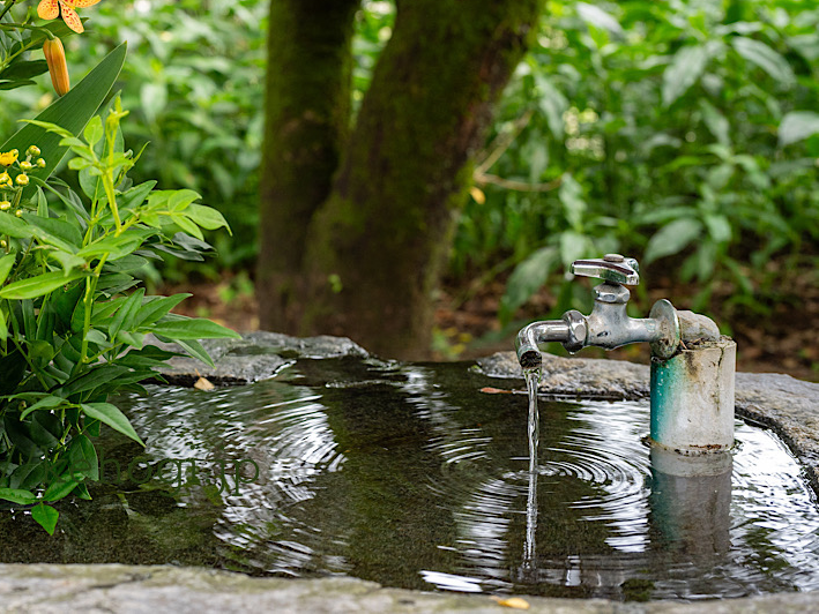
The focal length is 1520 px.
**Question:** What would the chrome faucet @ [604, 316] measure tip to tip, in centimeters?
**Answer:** ~12.3 cm

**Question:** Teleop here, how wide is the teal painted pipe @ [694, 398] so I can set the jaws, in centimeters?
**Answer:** ~7.0 cm

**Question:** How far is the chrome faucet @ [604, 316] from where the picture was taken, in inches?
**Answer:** ~48.0 in

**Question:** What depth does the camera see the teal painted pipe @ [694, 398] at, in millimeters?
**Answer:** ~1227 mm

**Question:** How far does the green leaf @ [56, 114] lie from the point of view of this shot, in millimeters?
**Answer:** ~1172 mm

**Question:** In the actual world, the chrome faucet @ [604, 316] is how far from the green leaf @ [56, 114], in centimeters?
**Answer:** ~46.2 cm

